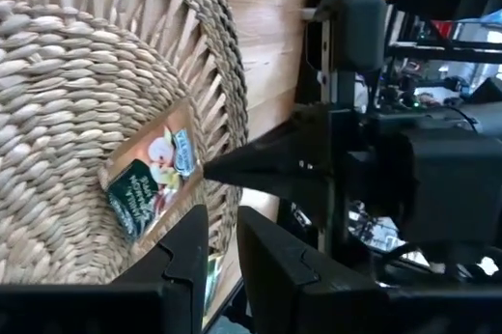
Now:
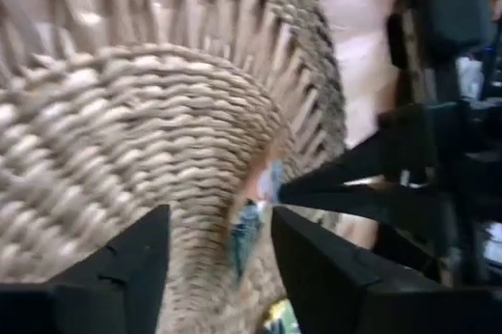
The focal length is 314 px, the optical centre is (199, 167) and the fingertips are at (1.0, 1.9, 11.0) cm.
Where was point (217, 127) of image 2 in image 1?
[122, 95]
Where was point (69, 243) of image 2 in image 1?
out of view
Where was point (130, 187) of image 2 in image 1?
[29, 140]
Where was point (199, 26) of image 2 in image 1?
out of view
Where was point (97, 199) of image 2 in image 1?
out of view
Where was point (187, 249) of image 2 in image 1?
[89, 207]
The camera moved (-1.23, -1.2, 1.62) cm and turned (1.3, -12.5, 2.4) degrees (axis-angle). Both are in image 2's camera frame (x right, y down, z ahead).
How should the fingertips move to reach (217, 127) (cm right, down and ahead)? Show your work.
In image 1: (122, 95)
Lens distortion: small
With the camera's turn undone = (122, 95) rotated by (-1.3, 12.5, -2.4) degrees = (189, 106)
Shift in x = 189 - 217 = -28 px
Pixels from centre = 189 - 199 = -10 px
Depth = (focal length × move right - pixels from centre × move ahead) / shift = (314 × (-1.23) - (-10) × 1.62) / (-28) = (-386.22 - (-16.2)) / (-28) = -370.02 / (-28) = 13.2 cm
Right of the camera = (x - centre x) × depth / focal length = (217 - 199) × 13.2 / 314 = 0.8 cm
Down from the camera = (y - centre y) × depth / focal length = (127 - 167) × 13.2 / 314 = -1.7 cm
From the fingertips = (right, down, depth) - fingertips = (0.8, -1.7, 13.2) - (1.0, 1.9, 11.0) = (-0.2, -3.6, 2.2) cm
Between the fingers? no
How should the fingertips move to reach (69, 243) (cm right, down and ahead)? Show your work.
In image 1: out of view, so can't triangulate
Depth ≈ 9.6 cm
Right of the camera = (x - centre x) × depth / focal length = (69 - 199) × 9.6 / 314 = -4.0 cm
Down from the camera = (y - centre y) × depth / focal length = (243 - 167) × 9.6 / 314 = 2.3 cm
From the fingertips = (right, down, depth) - fingertips = (-4.0, 2.3, 9.6) - (1.0, 1.9, 11.0) = (-5.0, 0.4, -1.4) cm
Between the fingers? no
